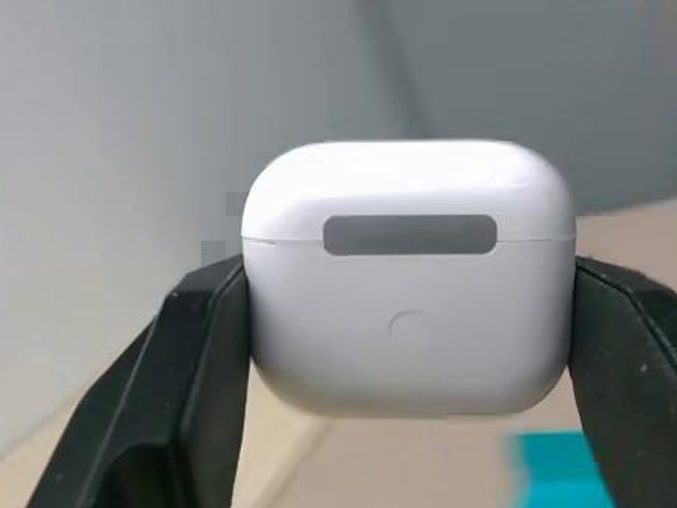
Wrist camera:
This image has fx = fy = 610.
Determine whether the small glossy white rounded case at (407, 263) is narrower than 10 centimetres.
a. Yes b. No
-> a
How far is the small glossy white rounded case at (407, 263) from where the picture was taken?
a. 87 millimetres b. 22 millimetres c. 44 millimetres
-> a
